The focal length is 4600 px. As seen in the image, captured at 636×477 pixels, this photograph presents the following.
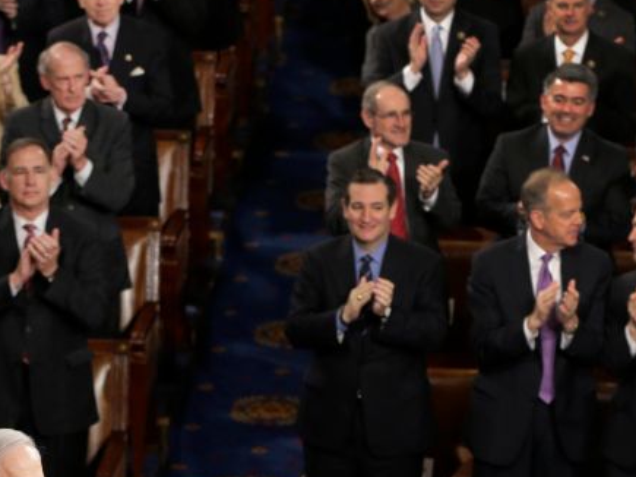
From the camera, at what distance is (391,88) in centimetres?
1274

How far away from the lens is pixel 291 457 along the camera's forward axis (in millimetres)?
14032

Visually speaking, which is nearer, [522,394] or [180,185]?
[522,394]

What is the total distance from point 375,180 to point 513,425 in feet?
2.49

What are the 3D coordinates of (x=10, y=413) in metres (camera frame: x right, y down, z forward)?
(-0.79, 0.45, 11.86)

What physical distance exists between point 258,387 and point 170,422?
0.71 metres

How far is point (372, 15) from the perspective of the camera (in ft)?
48.5

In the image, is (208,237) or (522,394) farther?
(208,237)

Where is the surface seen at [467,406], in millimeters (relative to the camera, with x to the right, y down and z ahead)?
(417, 468, 12844)

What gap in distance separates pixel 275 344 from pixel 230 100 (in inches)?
67.3

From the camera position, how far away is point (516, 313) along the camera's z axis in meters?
11.9

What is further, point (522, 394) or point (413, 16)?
point (413, 16)

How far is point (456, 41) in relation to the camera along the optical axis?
14.0 m

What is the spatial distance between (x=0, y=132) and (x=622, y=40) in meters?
2.15

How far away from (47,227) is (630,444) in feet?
5.27

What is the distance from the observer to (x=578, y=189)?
12030 millimetres

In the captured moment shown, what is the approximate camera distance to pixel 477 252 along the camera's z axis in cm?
1240

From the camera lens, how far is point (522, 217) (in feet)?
40.2

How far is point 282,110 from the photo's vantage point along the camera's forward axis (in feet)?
58.9

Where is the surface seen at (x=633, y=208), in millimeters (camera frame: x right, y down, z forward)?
(889, -84, 12934)

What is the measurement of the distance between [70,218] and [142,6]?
2.90m
